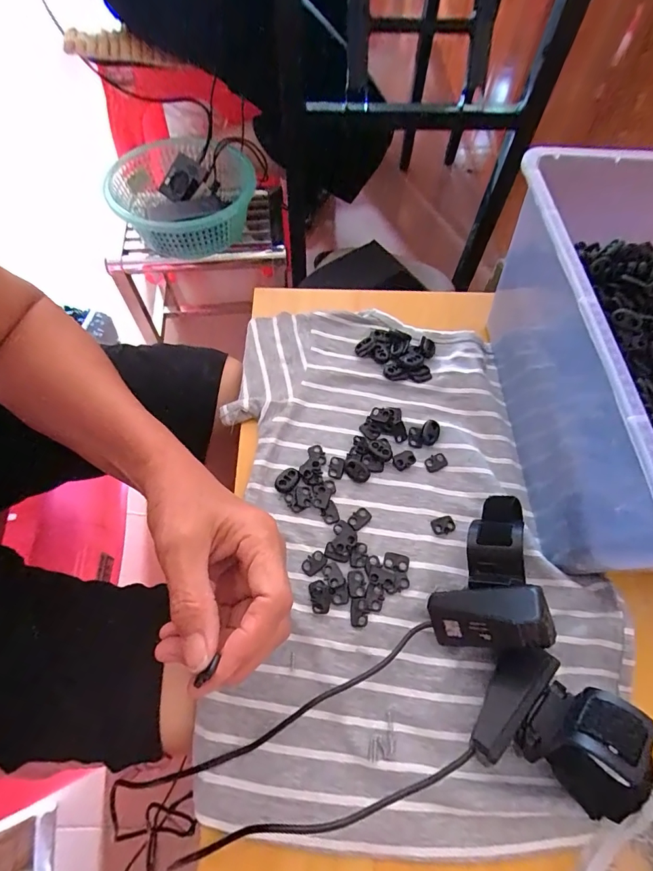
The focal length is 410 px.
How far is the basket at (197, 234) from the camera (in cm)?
72.7
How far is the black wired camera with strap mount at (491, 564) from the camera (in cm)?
27.2
